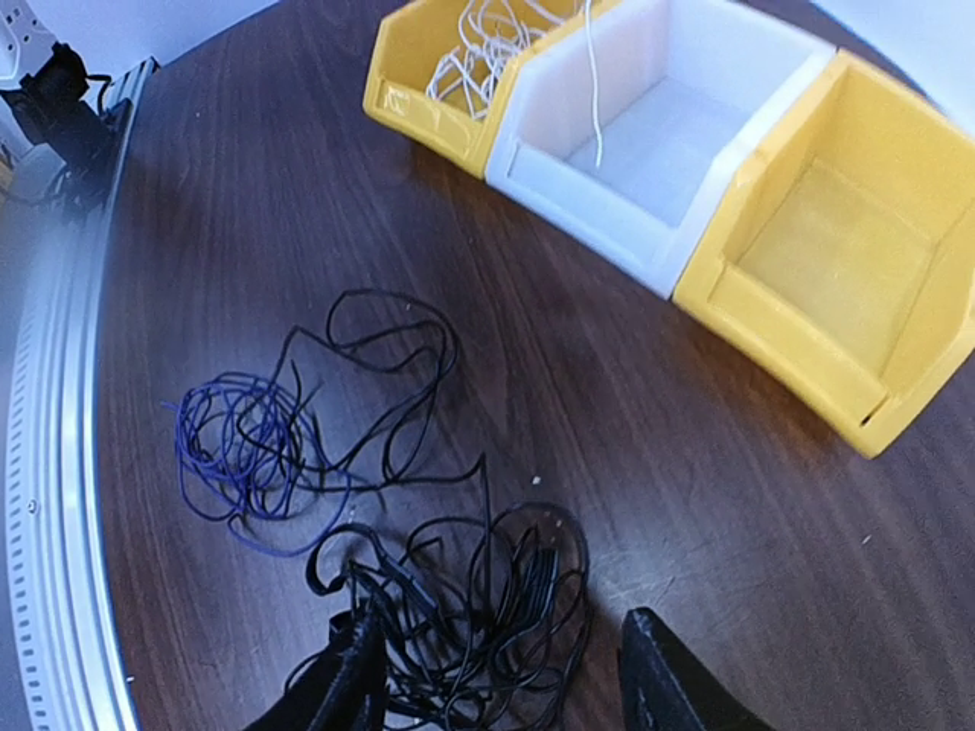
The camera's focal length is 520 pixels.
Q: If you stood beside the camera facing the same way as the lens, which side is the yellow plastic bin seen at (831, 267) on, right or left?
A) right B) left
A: A) right
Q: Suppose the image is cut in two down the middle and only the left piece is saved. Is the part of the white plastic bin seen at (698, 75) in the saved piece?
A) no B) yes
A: A) no
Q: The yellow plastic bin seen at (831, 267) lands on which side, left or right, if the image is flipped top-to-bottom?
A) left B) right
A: B) right
